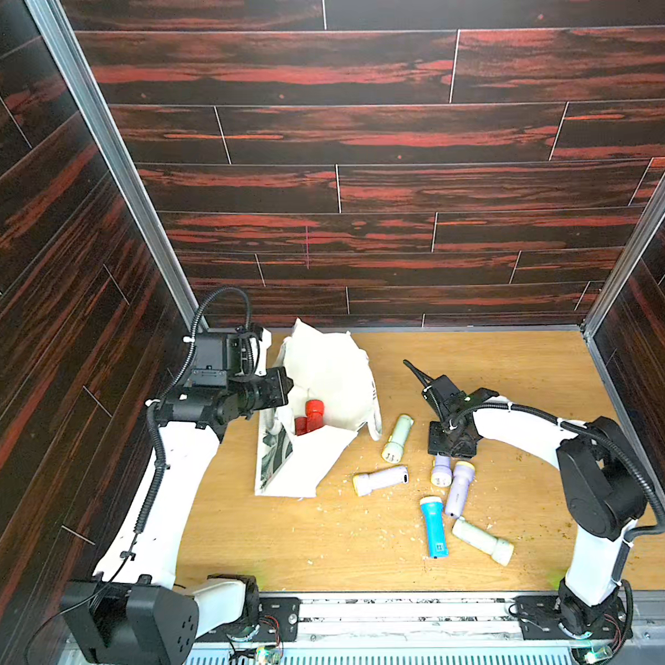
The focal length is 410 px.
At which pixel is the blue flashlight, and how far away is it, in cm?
(433, 508), 85.3 cm
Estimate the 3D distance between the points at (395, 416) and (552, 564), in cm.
45.5
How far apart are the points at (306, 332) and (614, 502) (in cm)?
60.2
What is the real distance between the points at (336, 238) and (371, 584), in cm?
76.3
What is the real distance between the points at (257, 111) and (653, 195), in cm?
87.9
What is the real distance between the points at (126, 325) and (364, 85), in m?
0.70
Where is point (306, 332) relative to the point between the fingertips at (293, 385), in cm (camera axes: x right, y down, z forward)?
1.4, -10.8, 6.8
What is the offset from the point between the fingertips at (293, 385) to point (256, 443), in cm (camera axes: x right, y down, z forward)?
-11.2, 13.6, 14.7
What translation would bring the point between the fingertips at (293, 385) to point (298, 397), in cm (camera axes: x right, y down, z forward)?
-3.4, 3.9, 23.8
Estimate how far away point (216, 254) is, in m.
1.05
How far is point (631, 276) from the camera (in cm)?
106.7
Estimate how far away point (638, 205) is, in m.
0.95
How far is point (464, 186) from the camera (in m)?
0.89
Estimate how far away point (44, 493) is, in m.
0.68
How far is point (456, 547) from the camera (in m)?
0.83
